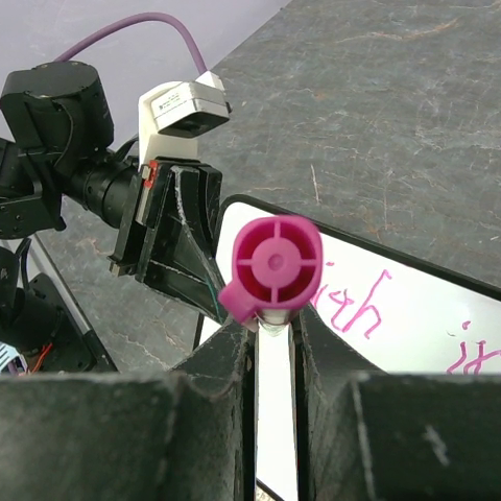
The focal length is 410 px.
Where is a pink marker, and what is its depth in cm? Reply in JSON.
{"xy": [277, 255], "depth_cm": 7.6}
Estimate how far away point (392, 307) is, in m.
0.24
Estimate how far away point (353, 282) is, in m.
0.25
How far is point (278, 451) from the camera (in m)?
0.31
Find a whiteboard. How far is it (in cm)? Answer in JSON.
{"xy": [411, 320], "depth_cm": 23.0}
